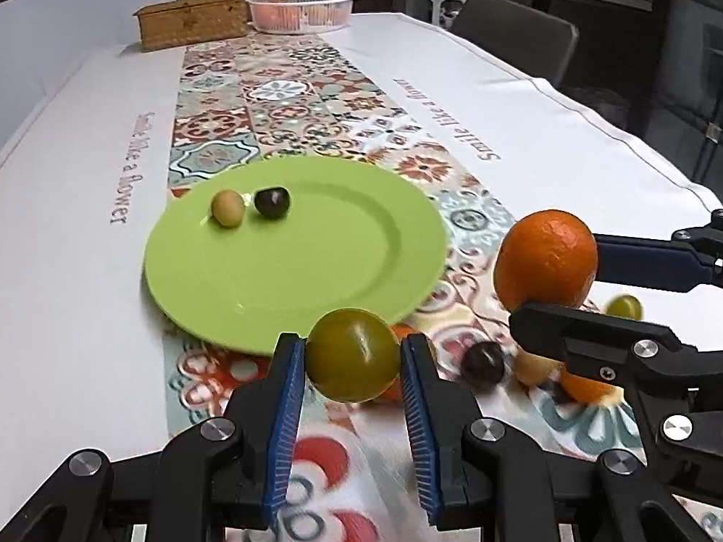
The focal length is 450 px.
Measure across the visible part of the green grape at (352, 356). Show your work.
Real span: about 2.7 cm
Edges: (352, 308), (352, 403)
Apparent span = 403 - 308 = 95 px
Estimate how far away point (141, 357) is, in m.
0.250
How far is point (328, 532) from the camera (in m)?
0.172
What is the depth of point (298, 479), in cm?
19.4
